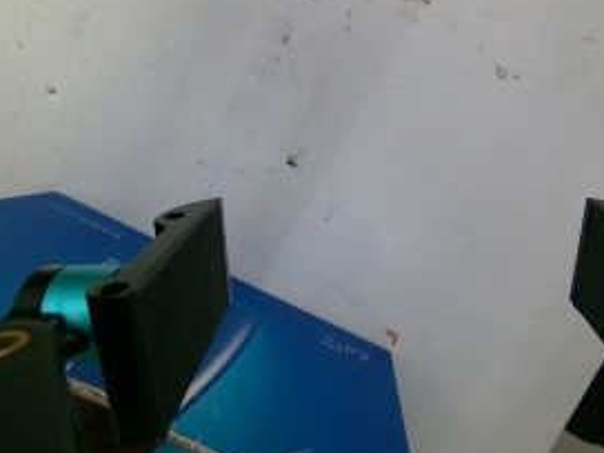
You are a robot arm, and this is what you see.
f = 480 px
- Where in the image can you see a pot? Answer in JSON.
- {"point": null}
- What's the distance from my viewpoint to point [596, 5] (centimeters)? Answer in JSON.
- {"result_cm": 28}
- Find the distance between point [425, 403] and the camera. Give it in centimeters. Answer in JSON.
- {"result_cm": 33}
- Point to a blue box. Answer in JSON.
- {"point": [314, 376]}
